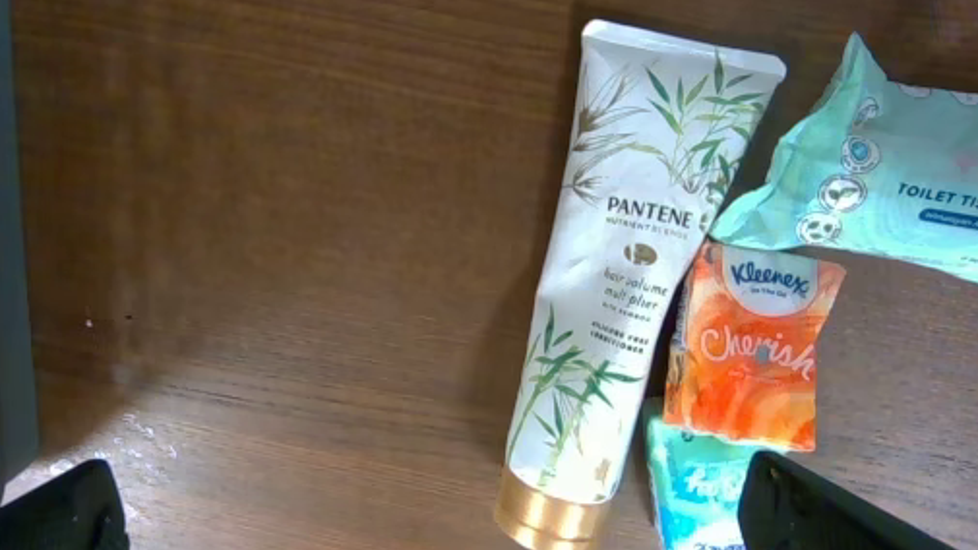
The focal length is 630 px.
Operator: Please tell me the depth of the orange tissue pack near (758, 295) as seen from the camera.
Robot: ~239 millimetres
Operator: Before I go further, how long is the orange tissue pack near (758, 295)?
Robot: ~72 millimetres
